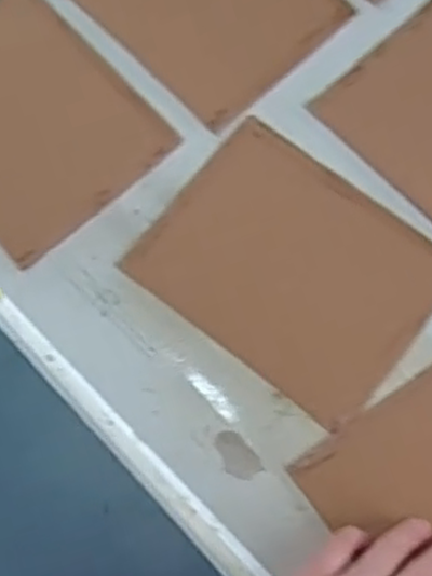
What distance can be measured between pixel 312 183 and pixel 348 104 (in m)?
0.066

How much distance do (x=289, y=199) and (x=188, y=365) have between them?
13.5cm

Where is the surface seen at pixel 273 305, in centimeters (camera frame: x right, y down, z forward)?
(3.9, 1.2, 55.8)

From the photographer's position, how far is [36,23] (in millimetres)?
597

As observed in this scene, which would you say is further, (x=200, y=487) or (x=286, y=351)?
(x=286, y=351)

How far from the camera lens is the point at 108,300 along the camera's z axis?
1.771ft

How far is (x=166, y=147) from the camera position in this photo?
0.573 meters

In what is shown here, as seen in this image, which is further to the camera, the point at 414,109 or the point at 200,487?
the point at 414,109

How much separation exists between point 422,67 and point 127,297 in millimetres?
263

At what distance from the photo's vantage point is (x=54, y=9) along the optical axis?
603mm

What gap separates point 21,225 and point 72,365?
3.99 inches

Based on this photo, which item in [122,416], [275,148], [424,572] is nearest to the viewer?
[424,572]

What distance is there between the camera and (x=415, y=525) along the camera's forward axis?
0.482m

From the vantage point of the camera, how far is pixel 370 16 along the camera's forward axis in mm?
605

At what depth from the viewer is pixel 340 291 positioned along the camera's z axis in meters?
0.557

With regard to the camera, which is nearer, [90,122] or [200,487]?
[200,487]

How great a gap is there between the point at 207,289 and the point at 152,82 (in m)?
0.153

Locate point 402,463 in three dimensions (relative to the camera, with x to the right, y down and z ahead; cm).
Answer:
(11.5, 10.9, 50.8)

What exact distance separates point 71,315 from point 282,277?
0.143 m

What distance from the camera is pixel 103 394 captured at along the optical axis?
1.709ft

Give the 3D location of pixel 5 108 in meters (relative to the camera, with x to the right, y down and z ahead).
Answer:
(-0.144, -0.123, 0.568)

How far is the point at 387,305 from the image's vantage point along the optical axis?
1.808ft

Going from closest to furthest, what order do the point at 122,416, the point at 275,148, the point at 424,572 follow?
1. the point at 424,572
2. the point at 122,416
3. the point at 275,148
